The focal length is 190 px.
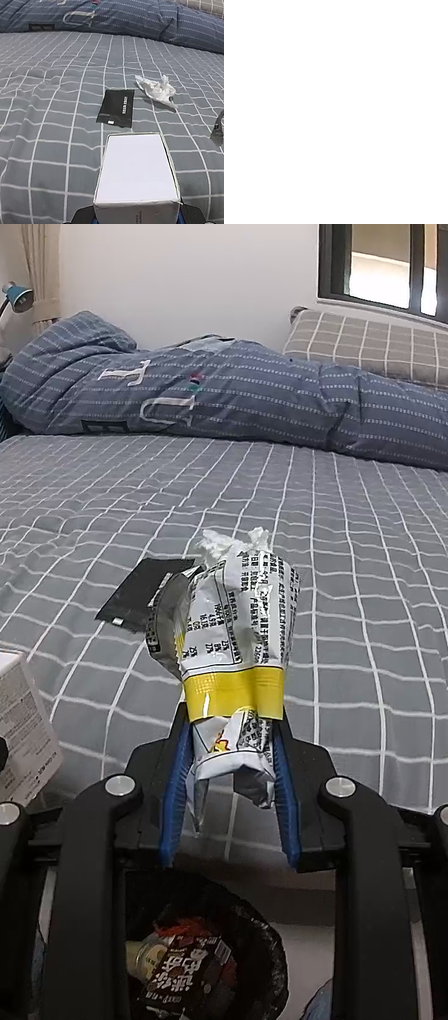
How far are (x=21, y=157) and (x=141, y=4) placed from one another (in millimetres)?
838

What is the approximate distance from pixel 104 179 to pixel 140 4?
90.2 centimetres

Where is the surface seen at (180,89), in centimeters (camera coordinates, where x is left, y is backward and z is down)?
(-16.4, -44.1, -5.8)

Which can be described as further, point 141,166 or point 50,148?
point 50,148

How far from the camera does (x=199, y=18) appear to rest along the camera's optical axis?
0.816 meters

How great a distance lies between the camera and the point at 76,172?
227mm

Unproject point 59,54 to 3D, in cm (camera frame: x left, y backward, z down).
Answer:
(17.3, -59.0, -19.0)

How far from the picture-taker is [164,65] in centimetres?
58.8

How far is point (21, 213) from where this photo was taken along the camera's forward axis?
197 millimetres

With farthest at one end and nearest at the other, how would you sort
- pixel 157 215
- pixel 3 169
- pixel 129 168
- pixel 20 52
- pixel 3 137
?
pixel 20 52
pixel 3 137
pixel 3 169
pixel 129 168
pixel 157 215

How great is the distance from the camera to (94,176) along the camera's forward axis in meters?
0.226

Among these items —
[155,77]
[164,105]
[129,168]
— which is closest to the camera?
[129,168]

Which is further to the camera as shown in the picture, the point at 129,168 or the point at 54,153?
the point at 54,153

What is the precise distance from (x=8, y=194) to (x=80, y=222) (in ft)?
0.591

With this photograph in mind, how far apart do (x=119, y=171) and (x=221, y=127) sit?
310 mm

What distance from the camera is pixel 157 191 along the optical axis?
0.261 feet

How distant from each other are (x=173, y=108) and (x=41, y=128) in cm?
24.9

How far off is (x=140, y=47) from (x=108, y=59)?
0.243 metres

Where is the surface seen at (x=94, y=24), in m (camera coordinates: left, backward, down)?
(0.092, -0.854, -0.425)

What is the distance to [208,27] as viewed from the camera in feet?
2.688

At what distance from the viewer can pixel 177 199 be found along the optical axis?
74 millimetres

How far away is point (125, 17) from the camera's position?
81.7cm

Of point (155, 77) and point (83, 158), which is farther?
point (155, 77)
